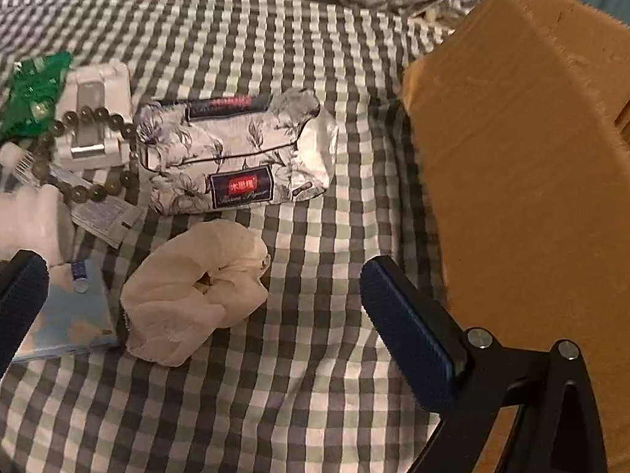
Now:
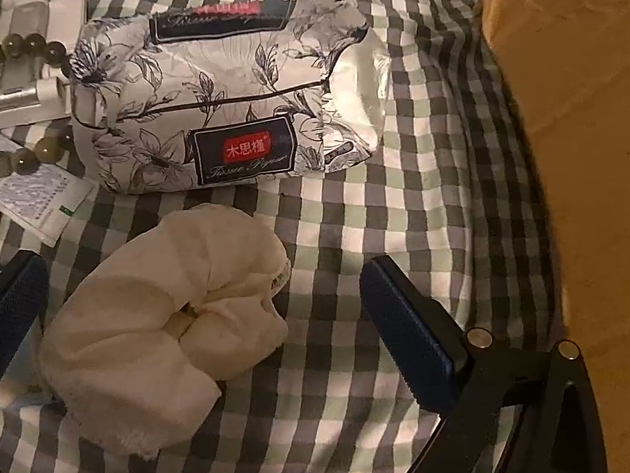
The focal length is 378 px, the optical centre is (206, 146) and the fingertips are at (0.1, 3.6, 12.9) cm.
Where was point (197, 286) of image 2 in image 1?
[213, 263]
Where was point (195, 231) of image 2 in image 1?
[212, 233]
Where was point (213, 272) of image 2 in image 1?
[222, 256]
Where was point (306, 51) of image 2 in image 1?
[281, 124]
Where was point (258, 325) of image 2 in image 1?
[249, 288]
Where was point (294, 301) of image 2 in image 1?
[273, 282]
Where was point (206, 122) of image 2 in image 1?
[218, 169]
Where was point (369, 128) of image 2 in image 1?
[323, 172]
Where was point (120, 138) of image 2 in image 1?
[166, 178]
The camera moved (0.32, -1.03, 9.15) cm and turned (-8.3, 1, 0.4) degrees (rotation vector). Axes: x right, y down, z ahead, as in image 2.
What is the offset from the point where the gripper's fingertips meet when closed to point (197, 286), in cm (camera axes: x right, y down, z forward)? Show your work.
Match in image 1: (213, 263)
Lens distortion: small
Corrected for the turn = (213, 263) rotated by (8.3, -1, -0.4) degrees = (207, 205)
Shift in y = 205 - 286 = -81 px
Pixels from centre = 205 - 146 = 59 px
Depth = (focal length · move down - pixels from centre · move ahead) / shift = (378 · (-1.03) - 59 · 9.15) / (-81) = (-389.34 - 539.85) / (-81) = -929.19 / (-81) = 11.5 cm
Right of the camera ≈ -0.3 cm
Down from the camera ≈ 4.5 cm
From the fingertips = (right, down, depth) - fingertips = (-0.3, 4.5, 11.5) - (0.1, 3.6, 12.9) = (-0.4, 0.9, -1.4) cm
Would closing now pinch that exact spot? yes
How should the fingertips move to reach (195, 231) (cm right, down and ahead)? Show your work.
Match in image 1: (212, 233)
Lens distortion: small
Corrected for the turn = (212, 233) rotated by (8.3, -1, -0.4) degrees = (206, 177)
Shift in y = 177 - 231 = -54 px
Pixels from centre = 177 - 146 = 31 px
Depth = (focal length · move down - pixels from centre · move ahead) / shift = (378 · (-1.03) - 31 · 9.15) / (-54) = (-389.34 - 283.65) / (-54) = -672.99 / (-54) = 12.5 cm
Right of the camera = (x - centre x) · depth / focal length = (195 - 206) · 12.5 / 378 = -0.4 cm
Down from the camera = (y - centre y) · depth / focal length = (231 - 146) · 12.5 / 378 = 2.8 cm
From the fingertips = (right, down, depth) - fingertips = (-0.4, 2.8, 12.5) - (0.1, 3.6, 12.9) = (-0.5, -0.8, -0.4) cm
Would closing now pinch that exact spot? yes
